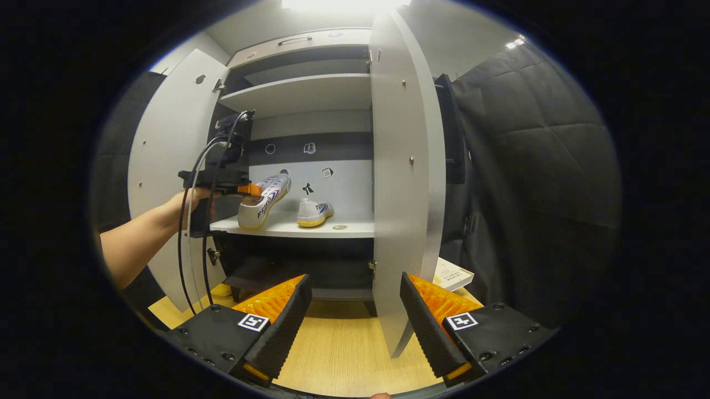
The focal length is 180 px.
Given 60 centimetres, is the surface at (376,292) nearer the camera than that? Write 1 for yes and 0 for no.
1
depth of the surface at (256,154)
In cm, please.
60.4
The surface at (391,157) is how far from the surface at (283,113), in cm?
58.5
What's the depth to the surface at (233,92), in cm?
36.9
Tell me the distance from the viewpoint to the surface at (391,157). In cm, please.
22.7
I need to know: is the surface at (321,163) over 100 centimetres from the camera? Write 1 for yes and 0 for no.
0
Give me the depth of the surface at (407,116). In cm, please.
15.1
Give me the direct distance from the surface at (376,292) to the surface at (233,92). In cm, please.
80.0
